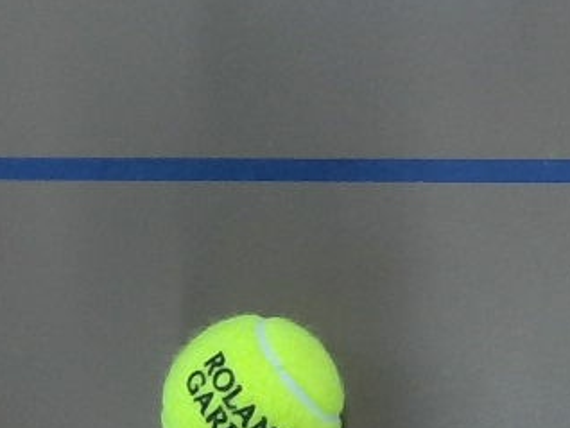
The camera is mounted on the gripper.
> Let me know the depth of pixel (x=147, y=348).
0.371m
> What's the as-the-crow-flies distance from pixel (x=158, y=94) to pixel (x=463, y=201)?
0.139m
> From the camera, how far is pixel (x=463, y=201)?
0.345m
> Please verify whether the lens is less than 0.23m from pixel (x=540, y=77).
no
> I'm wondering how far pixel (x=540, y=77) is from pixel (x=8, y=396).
0.270m
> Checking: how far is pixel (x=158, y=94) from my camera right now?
0.365m
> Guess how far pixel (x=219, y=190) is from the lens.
0.362m
